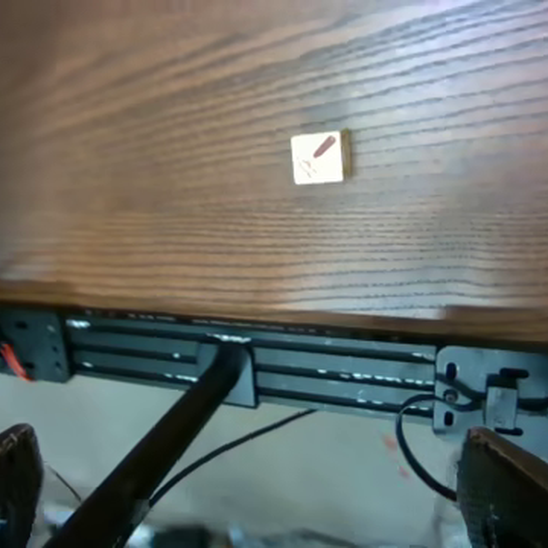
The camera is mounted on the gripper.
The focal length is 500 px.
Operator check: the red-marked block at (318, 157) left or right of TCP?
Aligning the TCP with the red-marked block at (318, 157) requires a shift to the right.
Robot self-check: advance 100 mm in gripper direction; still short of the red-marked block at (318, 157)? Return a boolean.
true
